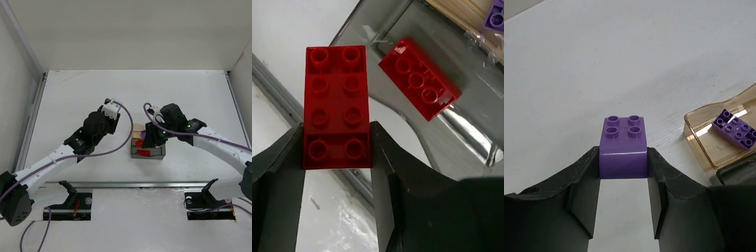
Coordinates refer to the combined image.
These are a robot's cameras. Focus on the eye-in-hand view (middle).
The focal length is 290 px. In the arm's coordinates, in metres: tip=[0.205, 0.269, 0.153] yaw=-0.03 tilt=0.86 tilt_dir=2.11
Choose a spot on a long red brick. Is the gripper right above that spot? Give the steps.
Long red brick: pixel (337, 105)
Where the gripper would land: (339, 128)
Error right in the picture ≈ 0.005 m
Error up in the picture ≈ 0.014 m
Picture right, in the arm's axes = (cos(yaw), sin(yaw)) = (cos(-0.03), sin(-0.03)) = (1.000, -0.030)
Picture up, in the arm's axes = (-sin(yaw), cos(yaw)) = (0.030, 1.000)
Move = error right × picture right + error up × picture up = 0.005 × (1.000, -0.030) + 0.014 × (0.030, 1.000) = (0.005, 0.014) m
New position = tip + move = (0.205, 0.269) + (0.005, 0.014) = (0.210, 0.283) m
Distance to move = √(0.005² + 0.014²) = 0.015 m
Lined up (within 0.02 m)? 0.015 < 0.02, so yes
